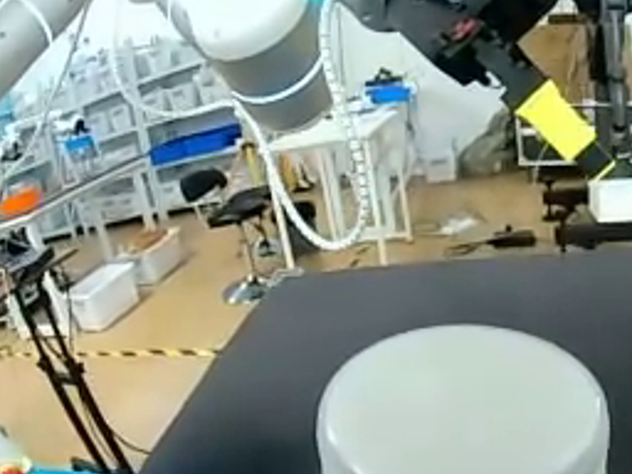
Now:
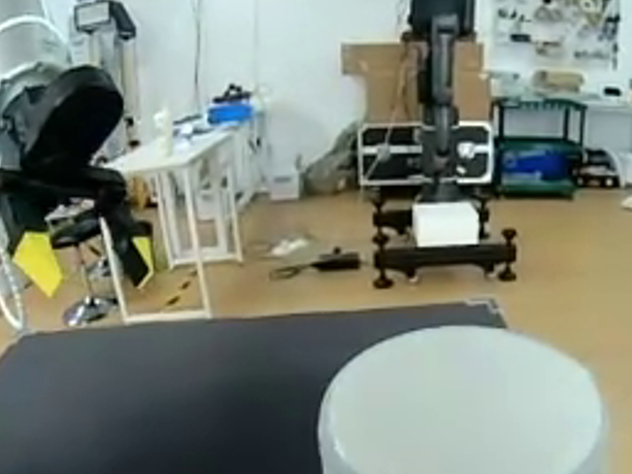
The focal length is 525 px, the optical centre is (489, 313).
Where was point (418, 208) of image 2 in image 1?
[596, 185]
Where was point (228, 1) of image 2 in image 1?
out of view
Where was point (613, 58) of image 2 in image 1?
out of view
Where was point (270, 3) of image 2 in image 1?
out of view
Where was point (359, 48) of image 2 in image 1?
hidden
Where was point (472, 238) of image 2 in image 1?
out of view
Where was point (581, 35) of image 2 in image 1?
out of view
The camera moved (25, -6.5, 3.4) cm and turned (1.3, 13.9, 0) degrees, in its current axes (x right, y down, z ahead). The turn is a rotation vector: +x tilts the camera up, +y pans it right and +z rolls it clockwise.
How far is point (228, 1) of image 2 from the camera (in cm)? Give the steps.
Match in image 1: out of view, so can't triangulate
Depth ≈ 317.6 cm
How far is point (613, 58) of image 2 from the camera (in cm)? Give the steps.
Match in image 1: out of view, so can't triangulate
Depth ≈ 407.1 cm
